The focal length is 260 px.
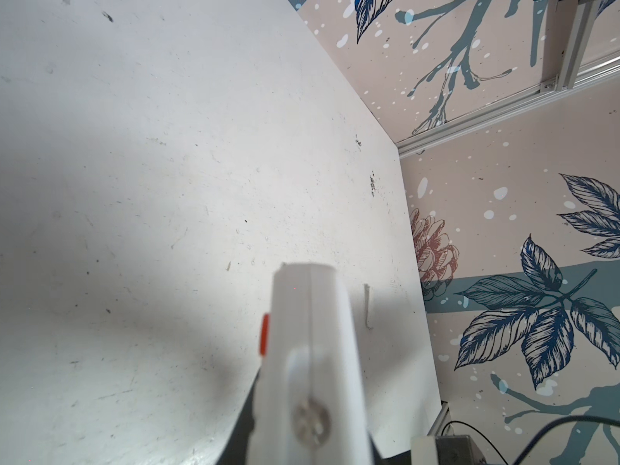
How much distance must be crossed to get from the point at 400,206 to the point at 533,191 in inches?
12.75

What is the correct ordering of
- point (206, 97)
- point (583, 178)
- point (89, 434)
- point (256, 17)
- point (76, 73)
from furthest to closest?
point (583, 178)
point (256, 17)
point (206, 97)
point (76, 73)
point (89, 434)

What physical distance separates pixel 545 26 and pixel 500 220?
1.340 ft

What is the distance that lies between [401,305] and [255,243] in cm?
43.6

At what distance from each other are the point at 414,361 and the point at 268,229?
486mm

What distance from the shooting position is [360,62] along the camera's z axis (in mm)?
599

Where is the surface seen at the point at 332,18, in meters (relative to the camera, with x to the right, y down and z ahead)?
(0.042, -0.386, 0.498)

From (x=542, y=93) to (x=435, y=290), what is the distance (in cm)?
55.6

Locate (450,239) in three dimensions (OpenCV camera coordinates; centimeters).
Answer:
(41.1, 1.9, 79.5)

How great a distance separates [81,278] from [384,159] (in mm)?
695

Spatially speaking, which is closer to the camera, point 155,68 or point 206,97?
point 155,68

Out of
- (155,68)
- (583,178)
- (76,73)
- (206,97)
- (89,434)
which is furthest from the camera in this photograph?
(583,178)

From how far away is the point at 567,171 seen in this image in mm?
665

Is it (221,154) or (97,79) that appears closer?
(97,79)

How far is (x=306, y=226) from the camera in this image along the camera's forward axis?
1.107 feet

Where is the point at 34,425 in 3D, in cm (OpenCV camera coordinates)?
(-12.8, 8.4, 11.6)

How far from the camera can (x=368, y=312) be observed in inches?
17.16

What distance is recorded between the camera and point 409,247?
0.75 metres

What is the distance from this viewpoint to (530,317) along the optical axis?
66.3 centimetres

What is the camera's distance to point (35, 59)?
0.14 meters

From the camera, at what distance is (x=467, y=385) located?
717 mm

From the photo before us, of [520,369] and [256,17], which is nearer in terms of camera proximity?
[256,17]

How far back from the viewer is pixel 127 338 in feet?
0.50
